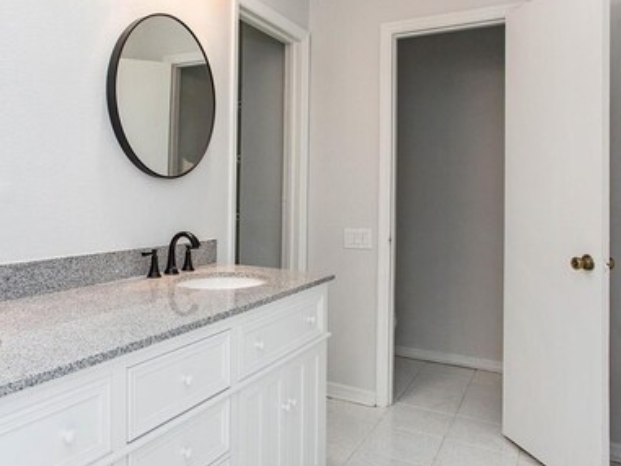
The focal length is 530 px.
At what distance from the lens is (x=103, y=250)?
170 cm

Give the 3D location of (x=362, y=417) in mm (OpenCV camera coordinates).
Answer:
(259, 983, 2961)

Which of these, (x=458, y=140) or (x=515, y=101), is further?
(x=458, y=140)

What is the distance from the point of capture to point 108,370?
1.02m

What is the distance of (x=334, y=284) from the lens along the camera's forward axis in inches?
127

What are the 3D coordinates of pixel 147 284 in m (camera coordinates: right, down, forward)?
(-0.55, 0.17, 1.73)

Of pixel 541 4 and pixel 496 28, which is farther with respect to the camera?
pixel 496 28

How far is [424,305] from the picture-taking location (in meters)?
4.08

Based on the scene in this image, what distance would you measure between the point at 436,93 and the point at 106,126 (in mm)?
2824

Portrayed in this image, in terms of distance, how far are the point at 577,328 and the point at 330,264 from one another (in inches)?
51.8

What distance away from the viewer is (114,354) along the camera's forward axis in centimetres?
101

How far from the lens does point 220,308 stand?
140 cm

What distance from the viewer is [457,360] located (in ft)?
13.1

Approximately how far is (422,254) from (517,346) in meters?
1.47

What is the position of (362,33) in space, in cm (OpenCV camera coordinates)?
(29, -117, 307)

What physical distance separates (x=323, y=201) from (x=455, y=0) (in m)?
1.31

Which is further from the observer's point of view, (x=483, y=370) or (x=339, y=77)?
(x=483, y=370)

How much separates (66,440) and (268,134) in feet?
8.55

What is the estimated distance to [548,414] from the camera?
2.48 meters

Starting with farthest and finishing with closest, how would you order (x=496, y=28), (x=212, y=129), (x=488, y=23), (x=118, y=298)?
1. (x=496, y=28)
2. (x=488, y=23)
3. (x=212, y=129)
4. (x=118, y=298)

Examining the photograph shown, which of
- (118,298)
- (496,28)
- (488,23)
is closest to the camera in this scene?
(118,298)

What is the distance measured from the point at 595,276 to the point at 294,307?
122 centimetres

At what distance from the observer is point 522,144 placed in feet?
8.50
